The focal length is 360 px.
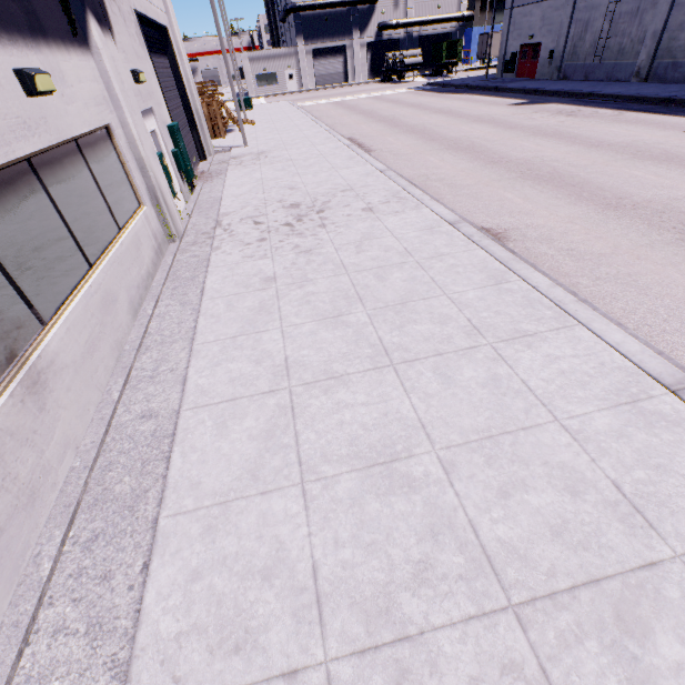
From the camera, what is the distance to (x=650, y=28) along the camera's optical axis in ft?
69.4

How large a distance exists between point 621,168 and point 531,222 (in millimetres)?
5036

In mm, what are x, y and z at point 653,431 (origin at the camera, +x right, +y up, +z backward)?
(2841, -812, -3241)

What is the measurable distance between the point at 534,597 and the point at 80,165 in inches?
293

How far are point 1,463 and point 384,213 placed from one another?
777 centimetres

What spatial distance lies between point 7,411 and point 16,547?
3.65ft

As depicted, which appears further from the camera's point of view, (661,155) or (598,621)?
(661,155)

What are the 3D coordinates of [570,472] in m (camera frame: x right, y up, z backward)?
(1.94, -1.10, -3.01)

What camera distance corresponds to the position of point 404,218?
8025 mm

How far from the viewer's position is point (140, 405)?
4.35 m

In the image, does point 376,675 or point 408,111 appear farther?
point 408,111

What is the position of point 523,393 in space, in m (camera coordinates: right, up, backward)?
(1.90, -0.54, -3.73)

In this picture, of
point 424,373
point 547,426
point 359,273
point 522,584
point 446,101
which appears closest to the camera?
point 522,584

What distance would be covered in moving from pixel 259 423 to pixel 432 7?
6876 cm

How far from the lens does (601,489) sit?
9.44 feet

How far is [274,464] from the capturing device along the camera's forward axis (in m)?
3.35

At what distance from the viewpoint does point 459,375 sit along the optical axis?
4.03 meters

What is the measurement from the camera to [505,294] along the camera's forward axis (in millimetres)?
5218

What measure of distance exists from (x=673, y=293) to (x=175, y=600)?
718 cm

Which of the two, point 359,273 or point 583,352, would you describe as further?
point 359,273

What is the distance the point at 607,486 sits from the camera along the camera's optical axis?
2884mm

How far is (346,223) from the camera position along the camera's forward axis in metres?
8.10

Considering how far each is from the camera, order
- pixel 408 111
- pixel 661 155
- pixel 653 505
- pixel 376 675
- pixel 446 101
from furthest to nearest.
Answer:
1. pixel 446 101
2. pixel 408 111
3. pixel 661 155
4. pixel 653 505
5. pixel 376 675
